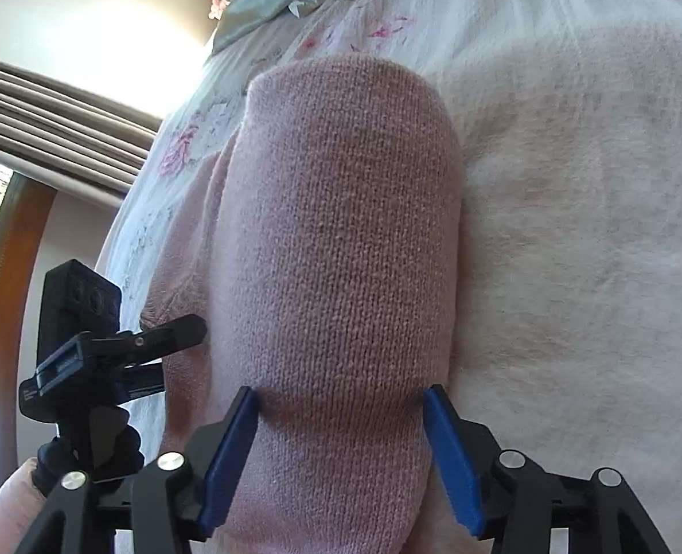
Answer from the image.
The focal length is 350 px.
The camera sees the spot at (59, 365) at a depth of 0.141 m.
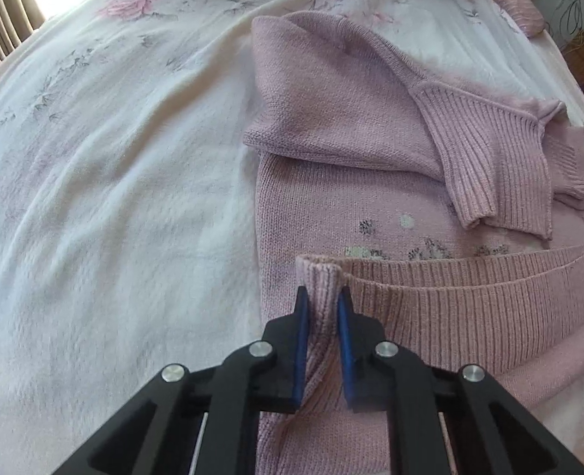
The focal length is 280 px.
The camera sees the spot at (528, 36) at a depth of 0.493 m.
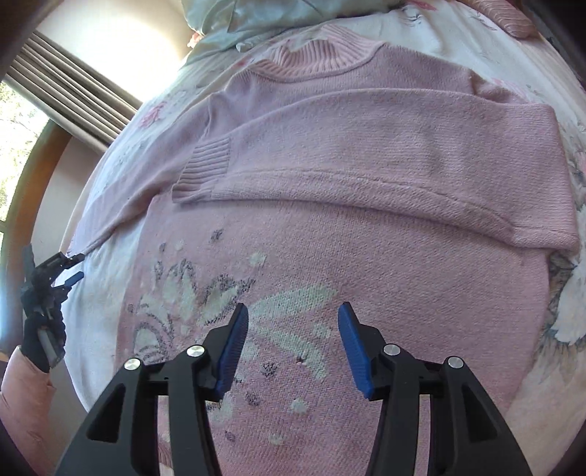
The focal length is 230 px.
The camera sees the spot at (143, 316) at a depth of 0.217 m.
